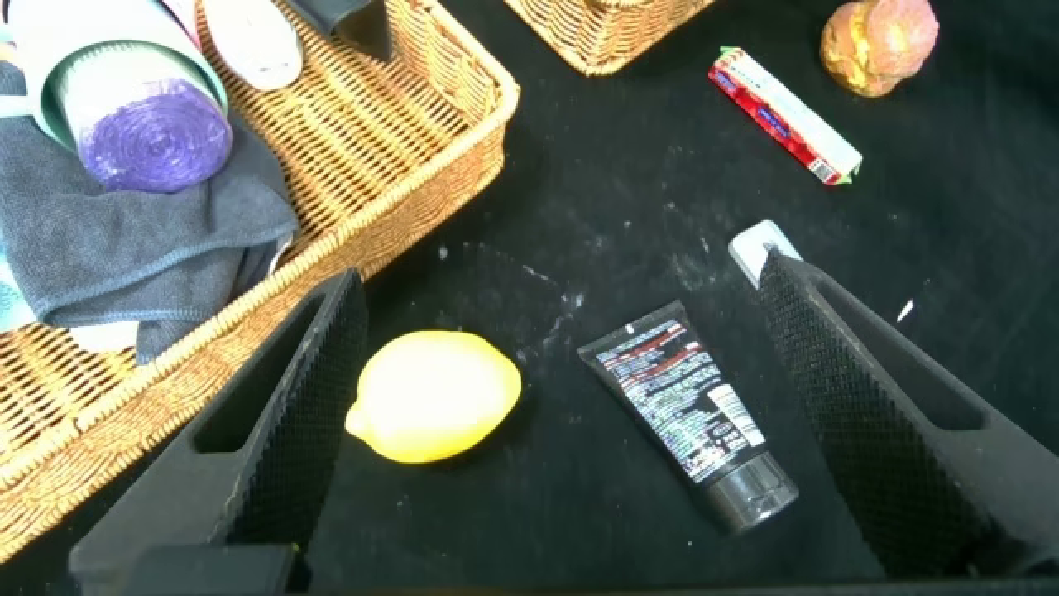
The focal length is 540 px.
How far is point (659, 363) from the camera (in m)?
0.32
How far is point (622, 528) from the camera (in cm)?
29.6
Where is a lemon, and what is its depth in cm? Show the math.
Pixel: (432, 394)
Edge pixels: (383, 456), (479, 336)
Size in the image = sqrt((479 - 383)^2 + (456 - 336)^2) = 154 px
True size ≈ 7.4 cm
Depth = focal length * true size / size in the image = 540 * 7.4 / 154 = 25.9 cm
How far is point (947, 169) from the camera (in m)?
0.42
